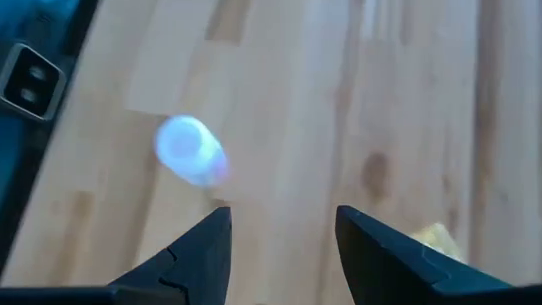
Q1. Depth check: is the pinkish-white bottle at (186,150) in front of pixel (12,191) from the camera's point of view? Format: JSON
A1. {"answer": true}

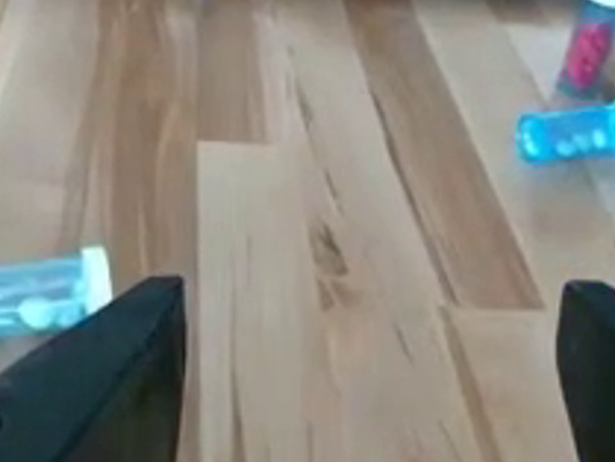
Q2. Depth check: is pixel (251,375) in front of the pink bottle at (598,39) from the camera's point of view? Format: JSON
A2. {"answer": true}

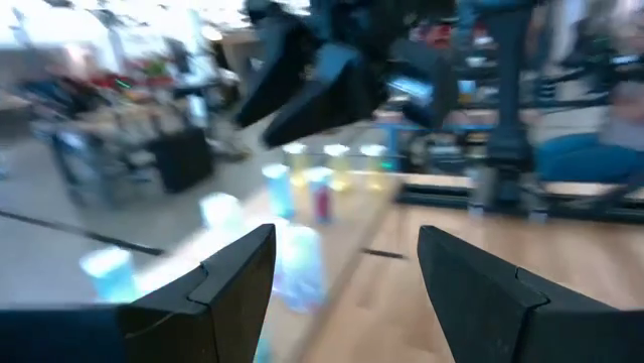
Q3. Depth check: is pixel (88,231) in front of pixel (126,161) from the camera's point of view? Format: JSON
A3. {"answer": true}

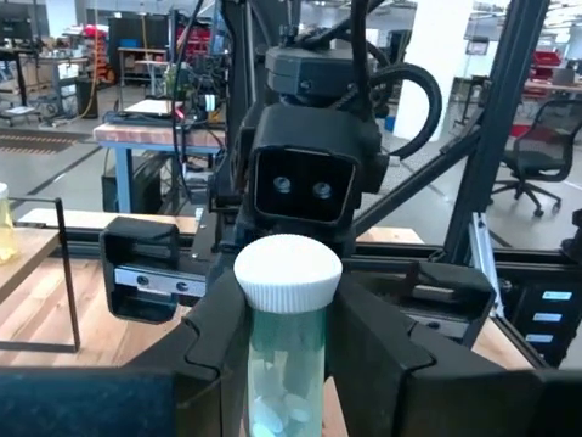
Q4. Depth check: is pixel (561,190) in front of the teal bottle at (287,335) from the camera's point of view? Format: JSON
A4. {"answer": false}

